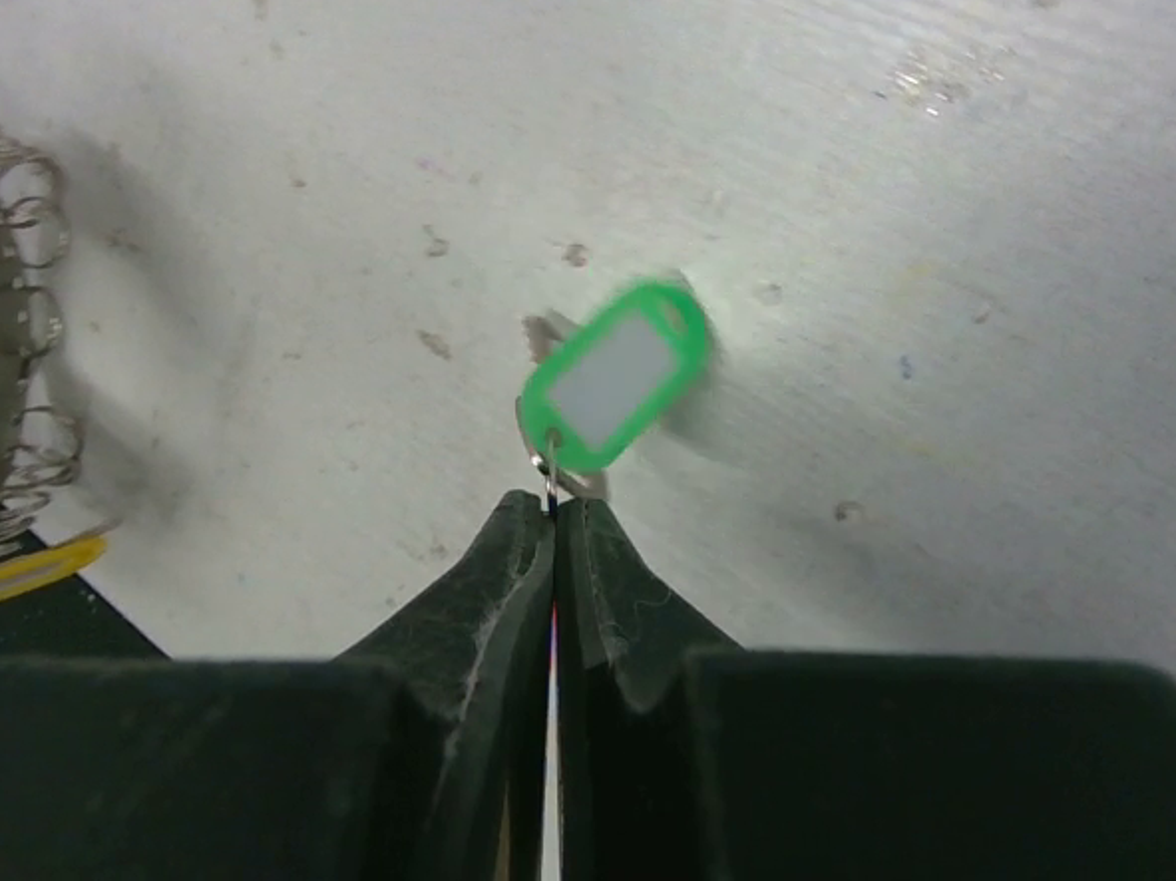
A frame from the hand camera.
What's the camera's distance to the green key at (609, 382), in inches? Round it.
approximately 7 inches
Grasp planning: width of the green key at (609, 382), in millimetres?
approximately 24 millimetres
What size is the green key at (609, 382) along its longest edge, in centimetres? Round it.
approximately 5 centimetres
